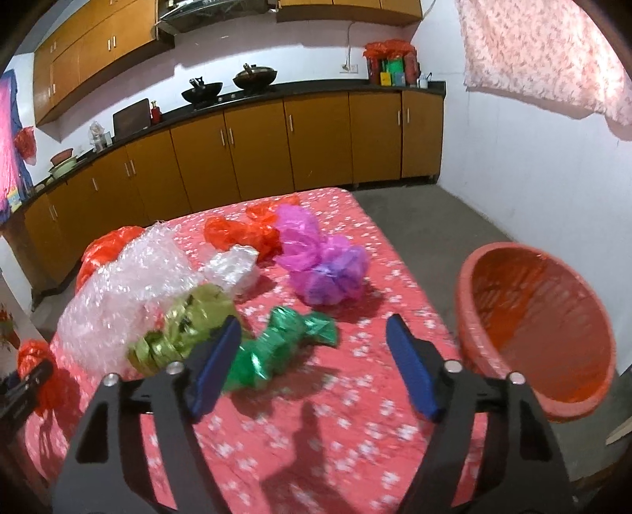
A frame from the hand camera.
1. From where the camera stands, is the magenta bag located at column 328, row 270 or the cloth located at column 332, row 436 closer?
the cloth
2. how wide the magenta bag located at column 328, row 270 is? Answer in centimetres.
approximately 6.1 centimetres
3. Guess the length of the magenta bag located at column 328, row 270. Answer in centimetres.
approximately 9.1 centimetres
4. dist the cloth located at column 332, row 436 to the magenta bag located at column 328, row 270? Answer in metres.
approximately 0.130 metres
